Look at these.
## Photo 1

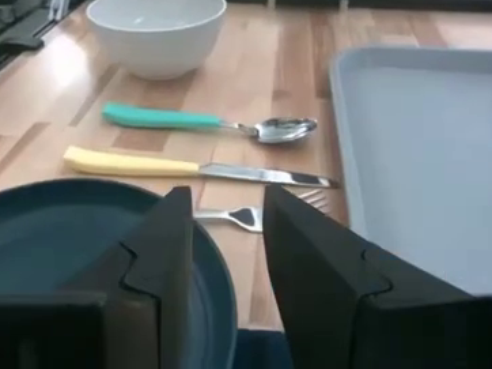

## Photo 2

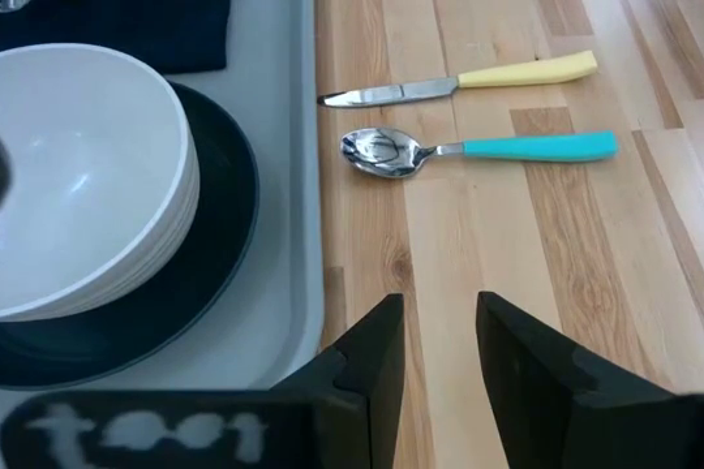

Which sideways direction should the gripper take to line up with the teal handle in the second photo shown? Right
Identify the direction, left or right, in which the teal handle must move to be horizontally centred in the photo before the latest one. Right
